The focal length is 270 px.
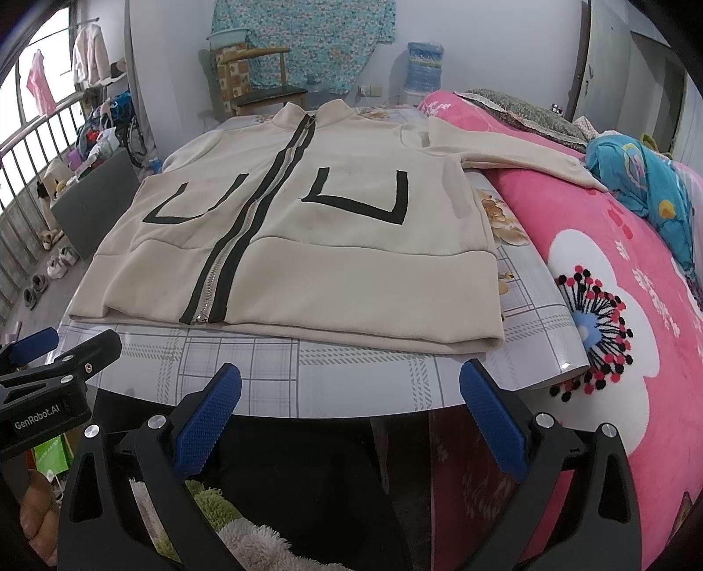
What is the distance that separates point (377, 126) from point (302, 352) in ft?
1.567

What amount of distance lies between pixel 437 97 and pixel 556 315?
792 millimetres

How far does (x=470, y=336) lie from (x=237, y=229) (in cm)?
24.2

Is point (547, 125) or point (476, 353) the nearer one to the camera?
point (476, 353)

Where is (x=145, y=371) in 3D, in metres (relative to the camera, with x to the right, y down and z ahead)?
(-0.169, 0.068, 0.171)

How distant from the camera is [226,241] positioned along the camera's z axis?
0.816ft

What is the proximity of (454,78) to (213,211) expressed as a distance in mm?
2038

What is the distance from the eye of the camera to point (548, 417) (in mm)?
60

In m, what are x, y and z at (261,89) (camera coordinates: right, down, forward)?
(-0.649, -1.501, 1.528)

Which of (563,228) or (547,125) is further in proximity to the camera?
(547,125)

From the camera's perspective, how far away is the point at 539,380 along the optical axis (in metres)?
0.155

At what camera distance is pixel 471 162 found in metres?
0.337

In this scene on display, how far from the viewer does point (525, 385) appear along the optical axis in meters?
0.157

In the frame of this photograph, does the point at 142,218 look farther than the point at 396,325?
Yes

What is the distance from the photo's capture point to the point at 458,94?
0.664m

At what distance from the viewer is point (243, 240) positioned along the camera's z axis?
0.245 metres

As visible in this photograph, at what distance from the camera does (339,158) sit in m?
0.361

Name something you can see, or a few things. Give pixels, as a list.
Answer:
- pink blanket (615,308)
